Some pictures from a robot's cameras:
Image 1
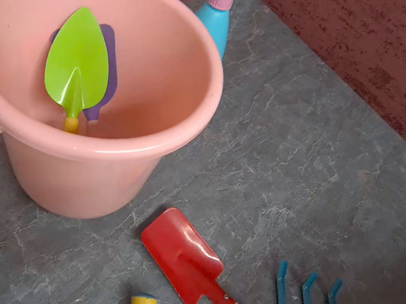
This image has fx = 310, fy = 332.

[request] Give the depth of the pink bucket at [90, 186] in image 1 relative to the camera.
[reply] 0.26 m, roughly.
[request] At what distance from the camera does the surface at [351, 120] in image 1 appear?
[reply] It's about 0.65 m away.
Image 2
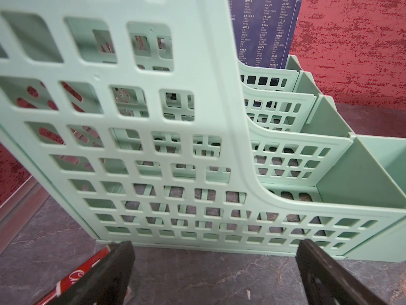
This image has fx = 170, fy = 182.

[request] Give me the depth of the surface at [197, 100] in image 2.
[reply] It's roughly 0.07 m from the lens.
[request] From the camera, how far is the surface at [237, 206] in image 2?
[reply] About 0.12 m.
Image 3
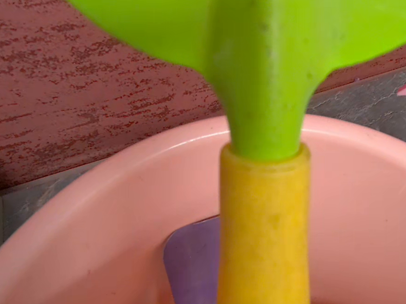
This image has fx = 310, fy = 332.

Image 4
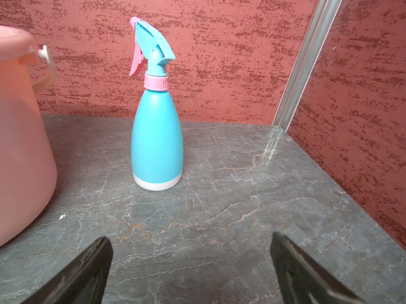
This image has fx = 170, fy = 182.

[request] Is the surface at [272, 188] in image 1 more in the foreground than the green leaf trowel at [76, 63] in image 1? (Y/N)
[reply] N
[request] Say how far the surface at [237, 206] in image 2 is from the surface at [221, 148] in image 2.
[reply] Estimated: 0.05 m.
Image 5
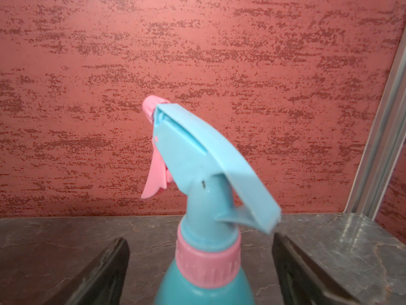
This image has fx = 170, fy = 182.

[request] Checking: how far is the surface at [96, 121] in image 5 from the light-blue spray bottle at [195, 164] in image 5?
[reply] That's roughly 0.27 m.
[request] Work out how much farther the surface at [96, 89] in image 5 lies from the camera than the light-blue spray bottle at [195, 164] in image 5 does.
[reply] Roughly 0.19 m farther from the camera.
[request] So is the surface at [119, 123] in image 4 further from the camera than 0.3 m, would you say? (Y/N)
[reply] Y
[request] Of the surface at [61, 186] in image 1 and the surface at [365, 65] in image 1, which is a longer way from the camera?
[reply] The surface at [365, 65] in image 1 is more distant.
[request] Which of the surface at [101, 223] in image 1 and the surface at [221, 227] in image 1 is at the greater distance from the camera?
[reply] The surface at [221, 227] in image 1 is the more distant one.
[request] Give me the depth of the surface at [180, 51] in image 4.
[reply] I'd estimate 0.40 m.
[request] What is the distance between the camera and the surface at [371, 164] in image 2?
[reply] Roughly 0.14 m.
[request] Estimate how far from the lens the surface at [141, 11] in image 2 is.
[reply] I'd say 0.05 m.
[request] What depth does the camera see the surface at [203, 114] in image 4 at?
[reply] The camera is 0.50 m from the surface at [203, 114] in image 4.
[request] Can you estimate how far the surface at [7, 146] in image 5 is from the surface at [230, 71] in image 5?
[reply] It's about 0.39 m.
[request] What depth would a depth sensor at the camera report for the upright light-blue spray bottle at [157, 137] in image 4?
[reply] Somewhere near 0.22 m.
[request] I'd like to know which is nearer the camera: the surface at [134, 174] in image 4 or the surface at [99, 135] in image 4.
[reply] The surface at [134, 174] in image 4 sits closer.
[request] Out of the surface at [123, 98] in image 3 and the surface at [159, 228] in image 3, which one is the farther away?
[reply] The farther one is the surface at [123, 98] in image 3.
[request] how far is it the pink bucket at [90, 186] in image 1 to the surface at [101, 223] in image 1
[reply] Close to 0.10 m.
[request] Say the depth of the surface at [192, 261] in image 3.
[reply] It's 0.17 m away.
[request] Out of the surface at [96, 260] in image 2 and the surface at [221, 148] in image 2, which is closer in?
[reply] That's the surface at [221, 148] in image 2.
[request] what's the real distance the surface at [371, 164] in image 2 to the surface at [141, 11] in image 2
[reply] 0.20 m or so.
